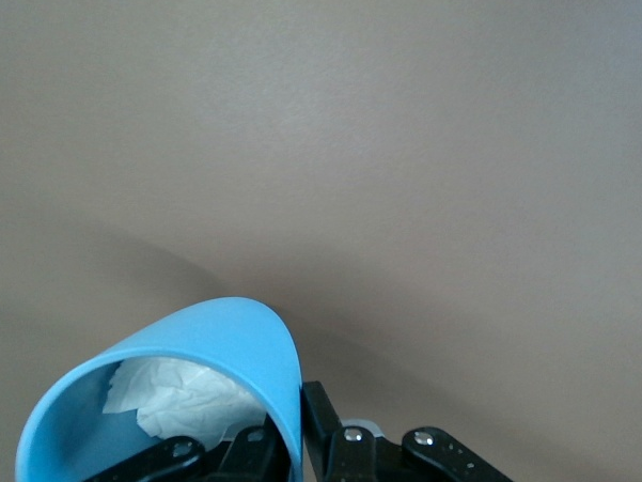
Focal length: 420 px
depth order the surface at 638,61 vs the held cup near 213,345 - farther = the surface at 638,61
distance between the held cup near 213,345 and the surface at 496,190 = 7.7 inches
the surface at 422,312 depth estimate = 10.2 inches
